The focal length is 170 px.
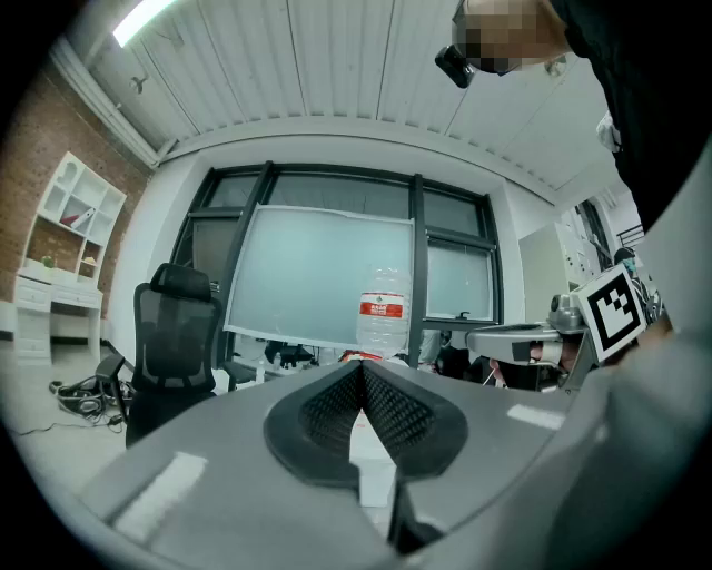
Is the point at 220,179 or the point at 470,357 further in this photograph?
the point at 220,179

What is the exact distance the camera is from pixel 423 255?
54.16 inches

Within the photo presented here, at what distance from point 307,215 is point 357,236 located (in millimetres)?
516

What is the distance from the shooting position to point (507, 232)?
51.45 inches

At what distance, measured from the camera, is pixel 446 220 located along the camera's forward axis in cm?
162.2

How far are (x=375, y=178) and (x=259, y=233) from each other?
131.0 centimetres

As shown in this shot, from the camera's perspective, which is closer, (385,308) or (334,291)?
(385,308)

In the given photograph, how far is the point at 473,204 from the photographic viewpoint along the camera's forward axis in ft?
5.60

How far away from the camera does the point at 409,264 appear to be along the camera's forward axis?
1437 millimetres

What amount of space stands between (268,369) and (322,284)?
2.949 feet

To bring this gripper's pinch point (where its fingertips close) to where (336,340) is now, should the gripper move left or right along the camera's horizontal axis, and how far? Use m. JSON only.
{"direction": "left", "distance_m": 0.177}

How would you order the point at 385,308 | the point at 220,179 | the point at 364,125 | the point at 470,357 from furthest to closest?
the point at 220,179 > the point at 470,357 > the point at 364,125 > the point at 385,308

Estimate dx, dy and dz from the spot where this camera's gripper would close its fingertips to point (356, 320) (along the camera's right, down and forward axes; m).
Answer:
(-0.017, 0.260, 1.220)

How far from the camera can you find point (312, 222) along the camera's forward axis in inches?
57.73

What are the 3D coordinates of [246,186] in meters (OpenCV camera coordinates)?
(-1.284, -1.096, 1.583)

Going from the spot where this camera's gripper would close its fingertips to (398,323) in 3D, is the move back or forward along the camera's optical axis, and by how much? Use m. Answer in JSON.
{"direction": "forward", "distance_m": 0.578}

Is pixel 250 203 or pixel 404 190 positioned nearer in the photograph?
pixel 250 203

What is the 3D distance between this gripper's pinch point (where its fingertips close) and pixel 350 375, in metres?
0.02

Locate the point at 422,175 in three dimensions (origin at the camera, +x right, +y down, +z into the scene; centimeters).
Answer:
(69.0, -113.5, 156.2)

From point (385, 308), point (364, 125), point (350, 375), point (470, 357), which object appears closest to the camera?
point (350, 375)

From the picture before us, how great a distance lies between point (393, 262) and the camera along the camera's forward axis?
143.3cm

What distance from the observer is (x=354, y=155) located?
4.736ft

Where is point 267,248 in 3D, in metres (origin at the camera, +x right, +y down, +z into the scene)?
(-0.808, -0.291, 1.390)

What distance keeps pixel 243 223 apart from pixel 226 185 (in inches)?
34.77

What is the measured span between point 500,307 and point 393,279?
1.34 meters

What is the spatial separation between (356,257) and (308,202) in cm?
78.4

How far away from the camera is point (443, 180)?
157.8 centimetres
